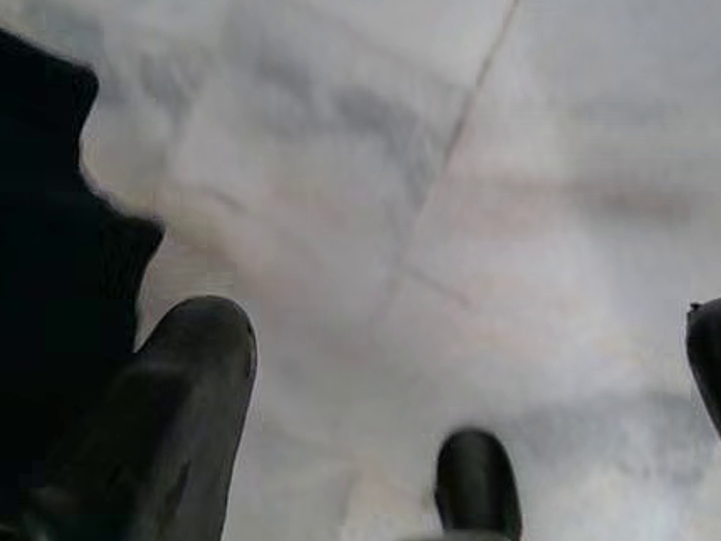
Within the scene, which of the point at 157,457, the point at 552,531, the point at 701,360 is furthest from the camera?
the point at 552,531

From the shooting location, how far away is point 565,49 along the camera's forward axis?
65.7cm

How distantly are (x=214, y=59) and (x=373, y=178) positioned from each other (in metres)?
0.228

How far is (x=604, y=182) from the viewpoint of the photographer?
0.638 meters

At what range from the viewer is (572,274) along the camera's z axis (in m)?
0.633

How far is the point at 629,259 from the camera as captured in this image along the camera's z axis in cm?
62.5

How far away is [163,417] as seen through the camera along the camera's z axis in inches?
2.63

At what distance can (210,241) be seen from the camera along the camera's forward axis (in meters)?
0.715

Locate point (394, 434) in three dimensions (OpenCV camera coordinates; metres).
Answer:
(0.032, 0.157, 0.646)

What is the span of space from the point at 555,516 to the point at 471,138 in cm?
36.5

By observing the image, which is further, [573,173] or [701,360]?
[573,173]

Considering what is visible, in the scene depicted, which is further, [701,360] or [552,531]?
[552,531]

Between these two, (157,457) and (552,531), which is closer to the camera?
(157,457)

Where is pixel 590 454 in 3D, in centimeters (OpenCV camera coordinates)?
(20.9, 16.7, 61.0)

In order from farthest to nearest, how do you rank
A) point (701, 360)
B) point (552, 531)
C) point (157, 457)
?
1. point (552, 531)
2. point (701, 360)
3. point (157, 457)

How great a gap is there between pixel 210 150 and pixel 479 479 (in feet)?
1.417

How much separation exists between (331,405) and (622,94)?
41.3cm

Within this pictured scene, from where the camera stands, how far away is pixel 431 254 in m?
0.661

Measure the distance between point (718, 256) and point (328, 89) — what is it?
41.2 centimetres

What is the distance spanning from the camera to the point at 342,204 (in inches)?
27.02

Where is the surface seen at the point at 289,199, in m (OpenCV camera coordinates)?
(-0.073, -0.074, 0.700)

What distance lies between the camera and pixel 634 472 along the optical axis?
60.1cm

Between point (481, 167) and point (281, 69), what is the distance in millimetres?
238
